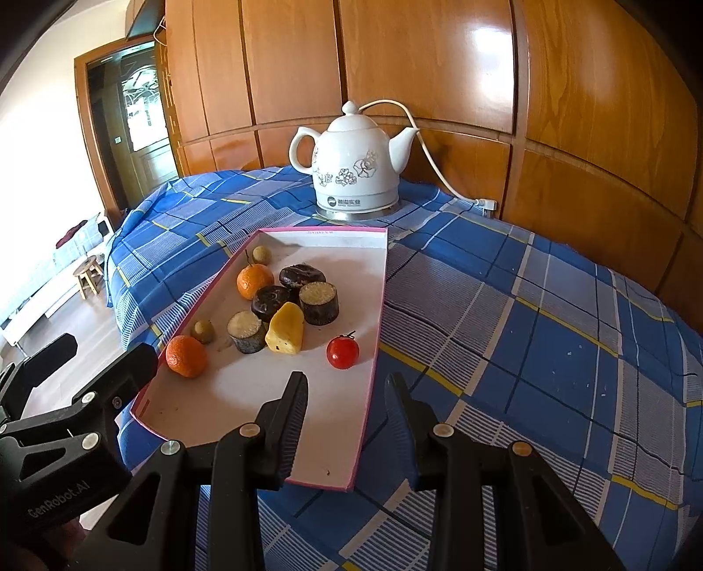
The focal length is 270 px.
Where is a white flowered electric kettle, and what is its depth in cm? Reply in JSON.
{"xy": [356, 176], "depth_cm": 37.5}
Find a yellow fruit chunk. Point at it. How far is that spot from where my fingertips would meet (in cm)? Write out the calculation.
Where the fingertips would meet: pixel (348, 381), depth ≈ 12.9 cm
Yellow fruit chunk: pixel (287, 328), depth ≈ 21.6 cm
Ahead = object depth - fingertip depth = 21.6 - 12.9 = 8.7 cm
Right of the fingertips ≈ -4.9 cm
Down from the fingertips ≈ -1.9 cm
Total distance = √(ahead² + right² + down²) = √(8.7² + (-4.9)² + (-1.9)²) = 10.2 cm
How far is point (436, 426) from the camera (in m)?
0.08
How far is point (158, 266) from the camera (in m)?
0.36
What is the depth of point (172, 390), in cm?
20.5
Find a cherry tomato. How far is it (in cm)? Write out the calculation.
Pixel: (343, 352)
Edges: (339, 335), (346, 369)
Span in the image = √((346 - 339)² + (369 - 335)²) = 35 px
Actual span ≈ 2.7 cm
Depth = focal length · actual span / span in the image = 270 · 2.7 / 35 = 20.8 cm
